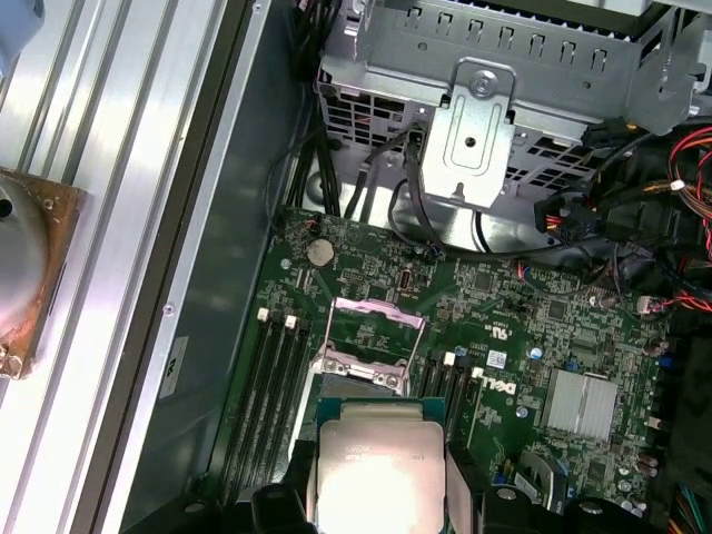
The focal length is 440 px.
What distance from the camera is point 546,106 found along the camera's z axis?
256 millimetres

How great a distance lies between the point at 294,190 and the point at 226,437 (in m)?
0.194

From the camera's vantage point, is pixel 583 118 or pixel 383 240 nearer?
pixel 583 118

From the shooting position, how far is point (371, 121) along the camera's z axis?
30.5 cm

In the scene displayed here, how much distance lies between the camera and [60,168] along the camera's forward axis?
0.361m

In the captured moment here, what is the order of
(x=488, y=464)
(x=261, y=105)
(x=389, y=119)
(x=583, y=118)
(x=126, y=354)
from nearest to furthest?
(x=126, y=354), (x=261, y=105), (x=583, y=118), (x=389, y=119), (x=488, y=464)

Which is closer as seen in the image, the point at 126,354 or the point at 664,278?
the point at 126,354

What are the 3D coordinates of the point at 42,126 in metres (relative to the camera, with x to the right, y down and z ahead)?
(-0.263, -0.122, 0.365)

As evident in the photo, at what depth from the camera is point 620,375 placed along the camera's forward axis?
0.320 metres

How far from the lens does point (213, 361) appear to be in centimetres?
27.7

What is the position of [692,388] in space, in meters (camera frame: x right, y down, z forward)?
(0.225, 0.078, 0.291)

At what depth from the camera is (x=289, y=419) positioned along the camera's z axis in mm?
320

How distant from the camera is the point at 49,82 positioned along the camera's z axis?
368 mm

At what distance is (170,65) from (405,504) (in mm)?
383

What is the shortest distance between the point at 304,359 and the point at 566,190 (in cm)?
23.3

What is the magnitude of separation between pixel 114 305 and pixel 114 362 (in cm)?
4.5

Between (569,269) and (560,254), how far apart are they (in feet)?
0.048

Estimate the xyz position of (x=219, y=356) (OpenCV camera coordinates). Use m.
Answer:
(-0.089, 0.055, 0.287)

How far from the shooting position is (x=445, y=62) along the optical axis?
260 mm

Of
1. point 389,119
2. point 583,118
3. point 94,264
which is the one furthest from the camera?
point 94,264

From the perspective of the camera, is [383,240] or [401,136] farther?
[383,240]

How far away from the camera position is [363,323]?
0.327 metres
